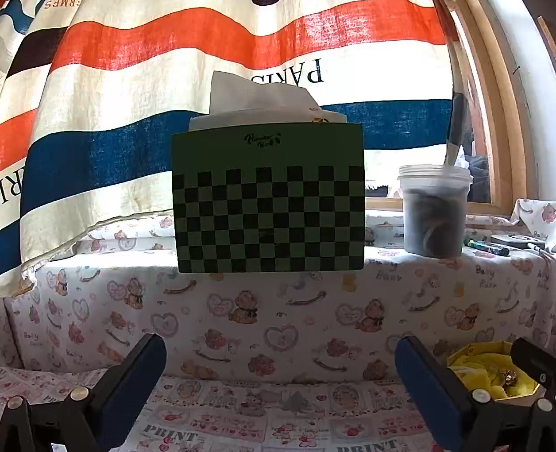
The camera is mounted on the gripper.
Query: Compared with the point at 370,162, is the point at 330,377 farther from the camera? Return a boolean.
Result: False
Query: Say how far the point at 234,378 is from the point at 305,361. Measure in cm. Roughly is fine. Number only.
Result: 9
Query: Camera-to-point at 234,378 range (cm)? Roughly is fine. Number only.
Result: 28
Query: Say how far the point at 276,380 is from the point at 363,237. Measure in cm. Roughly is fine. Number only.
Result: 19
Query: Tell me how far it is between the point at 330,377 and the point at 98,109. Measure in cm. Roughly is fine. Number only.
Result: 40
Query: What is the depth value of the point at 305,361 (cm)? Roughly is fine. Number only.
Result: 27
